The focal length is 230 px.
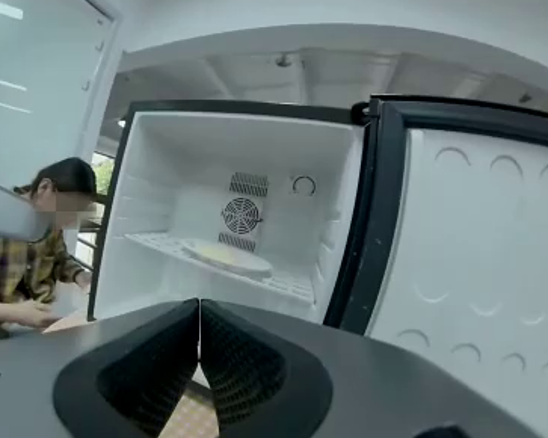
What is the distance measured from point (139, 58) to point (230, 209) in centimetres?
173.3

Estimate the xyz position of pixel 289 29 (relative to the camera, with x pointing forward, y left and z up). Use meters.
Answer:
(1.105, -0.157, 1.083)

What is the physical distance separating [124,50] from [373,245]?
2.060 meters

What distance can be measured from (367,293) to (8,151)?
1648mm

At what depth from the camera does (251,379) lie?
7.4cm

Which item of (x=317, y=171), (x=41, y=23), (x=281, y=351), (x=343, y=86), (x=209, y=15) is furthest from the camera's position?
(x=343, y=86)

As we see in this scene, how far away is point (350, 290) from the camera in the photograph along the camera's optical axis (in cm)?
24.3

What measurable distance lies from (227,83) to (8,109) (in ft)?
10.501

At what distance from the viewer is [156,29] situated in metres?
1.231

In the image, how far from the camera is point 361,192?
0.262 metres

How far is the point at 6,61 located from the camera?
1.598ft

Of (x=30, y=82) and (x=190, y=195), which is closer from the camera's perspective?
(x=190, y=195)

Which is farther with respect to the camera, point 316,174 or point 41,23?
point 41,23

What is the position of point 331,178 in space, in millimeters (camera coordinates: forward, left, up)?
(479, -119, 80)

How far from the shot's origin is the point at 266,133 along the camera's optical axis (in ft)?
1.139

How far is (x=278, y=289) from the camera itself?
348 millimetres

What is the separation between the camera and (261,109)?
0.304 metres

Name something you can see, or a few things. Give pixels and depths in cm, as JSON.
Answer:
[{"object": "plate", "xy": [230, 256], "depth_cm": 40.4}]
